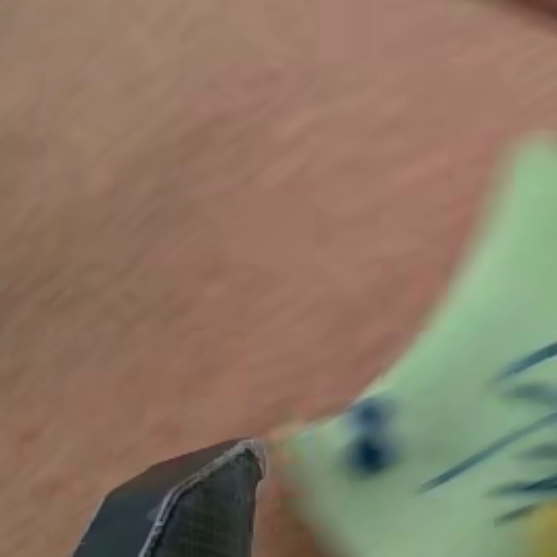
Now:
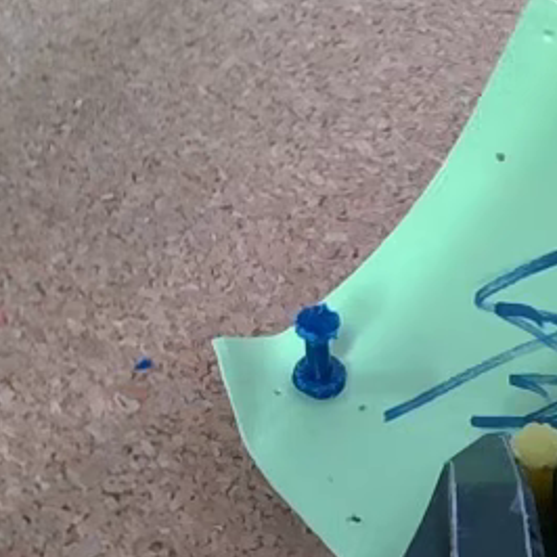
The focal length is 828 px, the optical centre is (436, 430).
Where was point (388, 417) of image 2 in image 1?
[428, 487]
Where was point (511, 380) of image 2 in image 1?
[531, 449]
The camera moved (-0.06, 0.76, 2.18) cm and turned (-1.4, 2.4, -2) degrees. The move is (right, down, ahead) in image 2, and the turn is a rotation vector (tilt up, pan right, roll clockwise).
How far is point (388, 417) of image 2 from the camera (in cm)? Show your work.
Match in image 1: (428, 487)
Lens distortion: small
Corrected for the turn = (428, 487) rotated by (1.4, -2.4, 2) degrees = (392, 466)
Disparity in y = 466 - 417 = 49 px
Pixels from centre = 466 - 430 = 36 px
Depth = (focal length * move down - pixels from centre * move ahead) / disparity = (828 * 0.76 - 36 * 2.18) / 49 = (629.28 - 78.48) / 49 = 550.8 / 49 = 11.2 cm
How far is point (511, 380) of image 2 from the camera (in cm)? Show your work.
Match in image 1: (531, 449)
Lens distortion: small
Corrected for the turn = (531, 449) rotated by (1.4, -2.4, 2) degrees = (496, 431)
Disparity in y = 431 - 380 = 51 px
Pixels from centre = 431 - 430 = 1 px
Depth = (focal length * move down - pixels from centre * move ahead) / disparity = (828 * 0.76 - 1 * 2.18) / 51 = (629.28 - 2.18) / 51 = 627.1 / 51 = 12.3 cm
